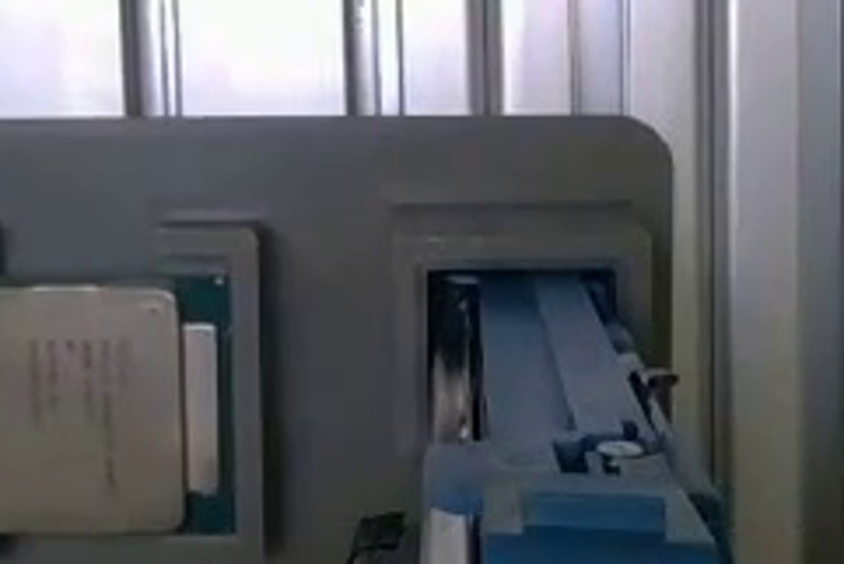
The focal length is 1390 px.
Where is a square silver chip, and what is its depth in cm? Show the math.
Location: (71, 369)
Edge pixels: (68, 286), (75, 535)
Apparent size = √((75 - 68)² + (535 - 286)²) = 249 px
Physical size ≈ 4.2 cm
Distance from the camera = focal length · physical size / apparent size = 1390 · 4.2 / 249 = 23.4 cm
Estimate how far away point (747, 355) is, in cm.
24.9
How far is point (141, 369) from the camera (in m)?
0.226
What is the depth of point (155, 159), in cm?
23.7
